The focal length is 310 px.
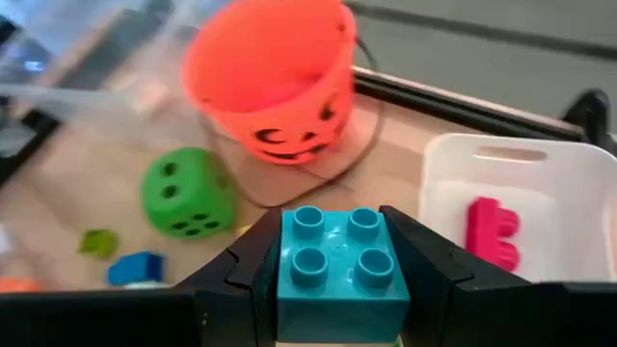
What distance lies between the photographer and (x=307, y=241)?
0.291ft

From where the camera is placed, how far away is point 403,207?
0.339 metres

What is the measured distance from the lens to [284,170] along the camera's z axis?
396 mm

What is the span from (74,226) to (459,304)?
1.719 feet

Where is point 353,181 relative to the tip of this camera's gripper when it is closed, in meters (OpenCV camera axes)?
(0.043, -0.008, 0.258)

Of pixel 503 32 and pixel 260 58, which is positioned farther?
pixel 503 32

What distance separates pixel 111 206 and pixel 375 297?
470 millimetres

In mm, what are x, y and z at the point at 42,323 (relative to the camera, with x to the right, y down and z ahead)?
(-30, 17, 36)

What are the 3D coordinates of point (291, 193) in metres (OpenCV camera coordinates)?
(-0.019, 0.025, 0.380)

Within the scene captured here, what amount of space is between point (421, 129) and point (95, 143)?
50.1cm

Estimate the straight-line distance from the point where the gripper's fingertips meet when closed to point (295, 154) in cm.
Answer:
24.5

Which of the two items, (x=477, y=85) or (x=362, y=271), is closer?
(x=362, y=271)

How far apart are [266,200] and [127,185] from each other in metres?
0.220

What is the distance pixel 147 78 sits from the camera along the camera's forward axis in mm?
526

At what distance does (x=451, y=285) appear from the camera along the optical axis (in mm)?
61

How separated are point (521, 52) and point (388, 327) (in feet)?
5.711

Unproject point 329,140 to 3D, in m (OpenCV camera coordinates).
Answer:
(0.025, -0.036, 0.351)

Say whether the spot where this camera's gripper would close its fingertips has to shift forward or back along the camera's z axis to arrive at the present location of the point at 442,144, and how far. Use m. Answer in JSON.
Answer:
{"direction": "forward", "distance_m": 0.171}

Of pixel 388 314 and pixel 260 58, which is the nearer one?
pixel 388 314

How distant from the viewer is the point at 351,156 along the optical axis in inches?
15.02

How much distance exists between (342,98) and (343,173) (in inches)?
3.81

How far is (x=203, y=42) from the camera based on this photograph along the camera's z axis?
1.087 ft

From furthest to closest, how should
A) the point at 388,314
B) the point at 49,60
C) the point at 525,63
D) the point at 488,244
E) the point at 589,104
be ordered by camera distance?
the point at 525,63 → the point at 49,60 → the point at 589,104 → the point at 488,244 → the point at 388,314

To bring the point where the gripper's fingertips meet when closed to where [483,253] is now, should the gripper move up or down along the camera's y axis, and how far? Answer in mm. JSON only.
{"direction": "down", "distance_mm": 46}

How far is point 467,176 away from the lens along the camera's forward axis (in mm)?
318

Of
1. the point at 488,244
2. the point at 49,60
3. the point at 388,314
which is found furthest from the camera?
the point at 49,60

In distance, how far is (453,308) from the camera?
6.1 cm
